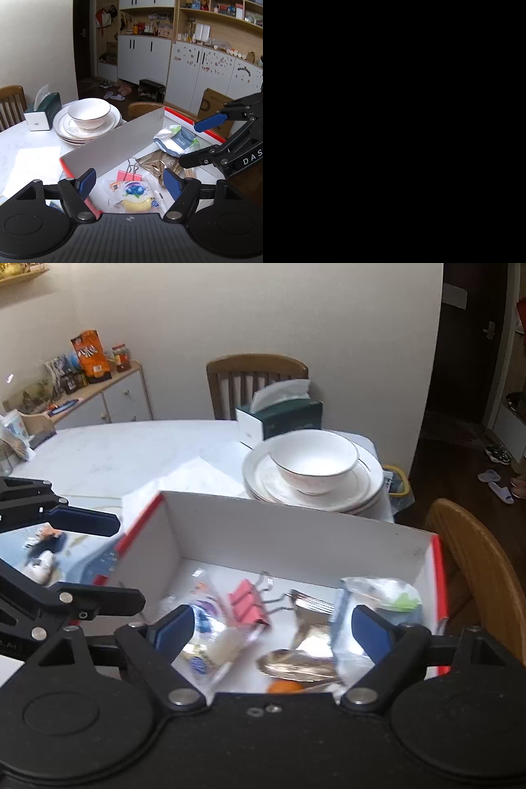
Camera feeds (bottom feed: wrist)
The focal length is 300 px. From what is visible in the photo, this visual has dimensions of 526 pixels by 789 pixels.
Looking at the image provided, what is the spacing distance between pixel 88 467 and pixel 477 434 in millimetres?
2922

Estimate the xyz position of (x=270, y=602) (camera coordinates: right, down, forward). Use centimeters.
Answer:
(0.8, 8.3, 32.3)

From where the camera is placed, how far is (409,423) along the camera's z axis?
1152 millimetres

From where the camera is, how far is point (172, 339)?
1.109 m

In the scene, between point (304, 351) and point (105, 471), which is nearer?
point (105, 471)

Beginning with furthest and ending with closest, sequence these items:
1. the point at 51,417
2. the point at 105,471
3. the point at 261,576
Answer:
the point at 51,417 → the point at 105,471 → the point at 261,576

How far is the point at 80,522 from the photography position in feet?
0.620

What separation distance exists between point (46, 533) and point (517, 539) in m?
2.065

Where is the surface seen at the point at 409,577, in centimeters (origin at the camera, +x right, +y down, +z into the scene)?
(14.9, 5.1, 27.8)

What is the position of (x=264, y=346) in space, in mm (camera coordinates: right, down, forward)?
(-1, -734, 1077)

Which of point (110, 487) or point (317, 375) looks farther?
point (317, 375)

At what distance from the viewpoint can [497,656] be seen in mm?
60

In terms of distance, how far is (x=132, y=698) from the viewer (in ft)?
0.170

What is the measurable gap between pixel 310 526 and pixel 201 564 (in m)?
0.155

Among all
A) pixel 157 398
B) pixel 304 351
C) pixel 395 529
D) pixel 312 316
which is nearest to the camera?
pixel 395 529

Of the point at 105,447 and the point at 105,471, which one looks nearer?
the point at 105,471

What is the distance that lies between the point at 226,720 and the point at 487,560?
410 millimetres

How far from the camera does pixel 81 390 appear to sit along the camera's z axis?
1051 millimetres

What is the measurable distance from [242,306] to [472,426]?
2.466m

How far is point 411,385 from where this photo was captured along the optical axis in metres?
1.033

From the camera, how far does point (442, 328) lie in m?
1.831

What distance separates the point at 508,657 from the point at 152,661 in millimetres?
100

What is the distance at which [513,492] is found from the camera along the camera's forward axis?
156.5 centimetres
